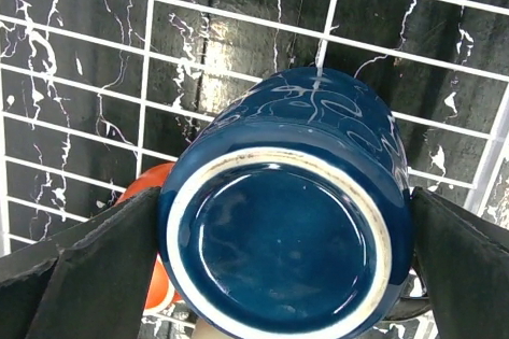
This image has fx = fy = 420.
- gap between jaw tips and the upturned dark blue mug? Tell me briefly.
- From the fingertips, the distance to the upturned dark blue mug comes to 26 millimetres.
